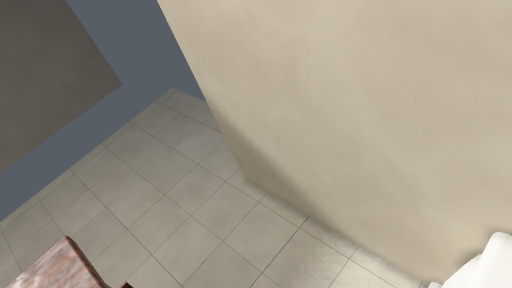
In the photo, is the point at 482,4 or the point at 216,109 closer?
the point at 482,4

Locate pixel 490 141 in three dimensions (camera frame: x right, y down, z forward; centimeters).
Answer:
(52.4, -0.6, 78.2)

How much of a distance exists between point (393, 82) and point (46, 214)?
2.53 metres

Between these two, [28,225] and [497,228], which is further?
[28,225]

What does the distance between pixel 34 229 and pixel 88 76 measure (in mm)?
1514

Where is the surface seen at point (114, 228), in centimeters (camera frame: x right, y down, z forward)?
(-88.9, 53.1, 220.1)

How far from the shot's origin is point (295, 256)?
1.72 metres

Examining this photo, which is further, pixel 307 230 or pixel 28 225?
pixel 28 225

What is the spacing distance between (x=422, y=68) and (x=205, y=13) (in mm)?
762

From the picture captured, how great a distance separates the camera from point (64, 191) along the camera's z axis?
261.0cm

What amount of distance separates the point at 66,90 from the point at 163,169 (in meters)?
1.48

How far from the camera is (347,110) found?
1.05m

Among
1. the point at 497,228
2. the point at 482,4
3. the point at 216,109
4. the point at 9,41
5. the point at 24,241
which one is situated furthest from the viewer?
the point at 9,41

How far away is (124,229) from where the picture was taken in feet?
7.12

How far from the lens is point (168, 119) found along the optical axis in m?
2.88

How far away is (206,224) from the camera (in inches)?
79.30

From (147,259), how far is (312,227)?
0.94 meters

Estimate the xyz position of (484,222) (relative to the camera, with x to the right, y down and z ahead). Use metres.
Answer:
(0.633, 0.217, 0.971)

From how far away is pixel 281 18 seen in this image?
977mm

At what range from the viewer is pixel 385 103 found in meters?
0.92

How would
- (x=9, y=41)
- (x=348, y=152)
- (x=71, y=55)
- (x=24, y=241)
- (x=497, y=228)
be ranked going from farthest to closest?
(x=71, y=55), (x=9, y=41), (x=24, y=241), (x=348, y=152), (x=497, y=228)

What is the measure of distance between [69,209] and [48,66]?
1366 mm

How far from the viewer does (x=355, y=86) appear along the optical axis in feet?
3.14
